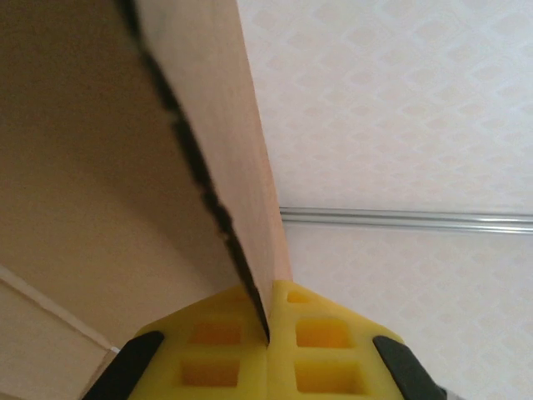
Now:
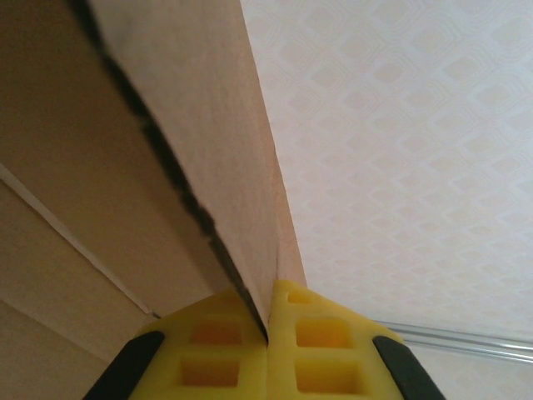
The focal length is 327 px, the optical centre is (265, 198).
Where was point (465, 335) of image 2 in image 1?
[446, 214]
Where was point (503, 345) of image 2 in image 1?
[481, 220]
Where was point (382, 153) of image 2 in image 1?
[358, 23]
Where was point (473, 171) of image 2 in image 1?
[468, 35]
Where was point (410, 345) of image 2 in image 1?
[393, 229]
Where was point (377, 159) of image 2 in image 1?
[352, 31]
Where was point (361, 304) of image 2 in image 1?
[344, 196]
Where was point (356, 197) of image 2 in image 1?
[330, 83]
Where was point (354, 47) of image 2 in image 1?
out of view
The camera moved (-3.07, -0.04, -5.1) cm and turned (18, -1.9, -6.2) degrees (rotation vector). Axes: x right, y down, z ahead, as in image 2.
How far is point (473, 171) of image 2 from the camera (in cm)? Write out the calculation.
Same point in image 1: (468, 35)
Lens distortion: small
Corrected for the turn = (468, 35) rotated by (-18, 1.9, 6.2) degrees = (475, 168)
Shift in y = 168 - 171 = -3 px, too small to triangulate
Estimated depth ≈ 41.4 cm
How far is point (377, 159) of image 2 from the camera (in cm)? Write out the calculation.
Same point in image 1: (352, 31)
Lens distortion: small
Corrected for the turn = (352, 31) rotated by (-18, 1.9, 6.2) degrees = (366, 154)
Shift in x = 366 - 377 = -11 px
Pixels from centre = 366 - 265 = 101 px
Depth = (focal length * move right - pixels from centre * move ahead) / shift = (327 * (-3.07) - 101 * (-5.1)) / (-11) = (-1003.89 - (-515.1)) / (-11) = -488.79 / (-11) = 44.4 cm
